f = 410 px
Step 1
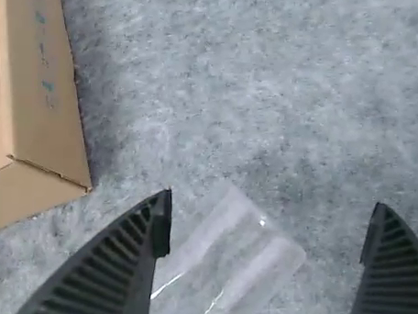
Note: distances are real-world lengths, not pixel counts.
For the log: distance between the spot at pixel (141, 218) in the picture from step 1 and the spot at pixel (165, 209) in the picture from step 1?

Around 0.009 meters

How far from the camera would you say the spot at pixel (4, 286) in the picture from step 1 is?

Around 0.218 meters

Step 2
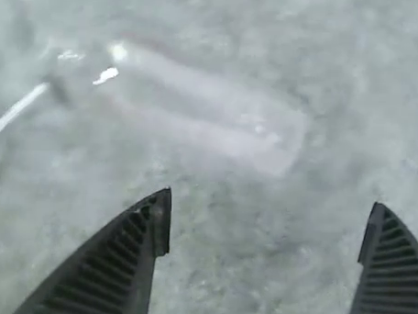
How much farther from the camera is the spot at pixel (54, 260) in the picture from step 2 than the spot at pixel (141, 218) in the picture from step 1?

0.078 meters

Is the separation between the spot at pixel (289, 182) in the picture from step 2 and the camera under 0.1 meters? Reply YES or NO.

NO

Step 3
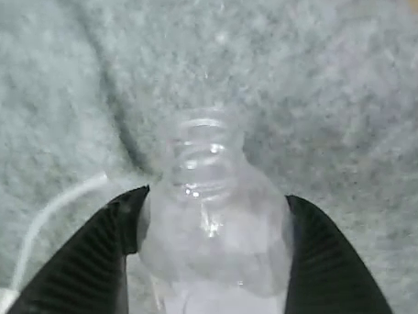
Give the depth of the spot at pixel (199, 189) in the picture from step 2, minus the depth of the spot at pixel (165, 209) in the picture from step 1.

0.089 meters

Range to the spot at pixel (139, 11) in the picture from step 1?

Around 0.258 meters

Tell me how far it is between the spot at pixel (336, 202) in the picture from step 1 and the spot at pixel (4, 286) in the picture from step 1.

Around 0.171 meters

